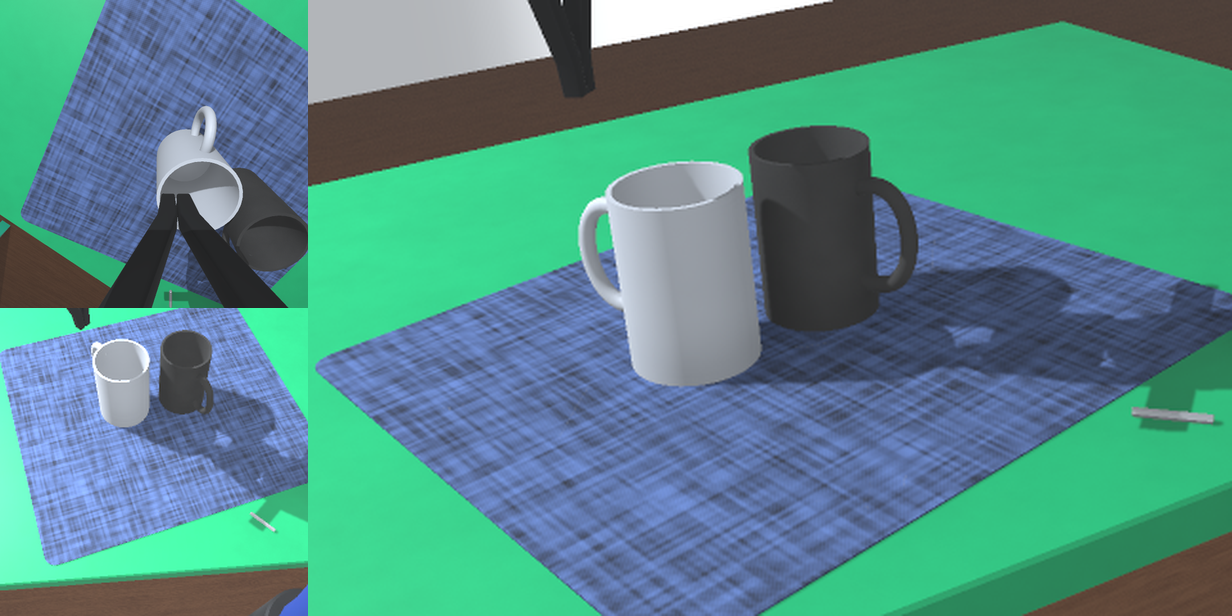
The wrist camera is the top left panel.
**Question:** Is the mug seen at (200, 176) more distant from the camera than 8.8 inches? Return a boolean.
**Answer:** true

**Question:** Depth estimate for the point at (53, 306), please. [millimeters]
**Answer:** It's roughly 1708 millimeters from the lens.

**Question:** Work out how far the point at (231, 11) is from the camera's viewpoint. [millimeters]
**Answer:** The camera is 228 millimeters from the point at (231, 11).

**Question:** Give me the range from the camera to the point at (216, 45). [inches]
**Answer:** Maybe 9 inches.

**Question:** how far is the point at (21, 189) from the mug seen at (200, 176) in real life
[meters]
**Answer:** Looks like 0.25 meters.

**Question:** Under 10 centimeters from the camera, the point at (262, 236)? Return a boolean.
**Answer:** false

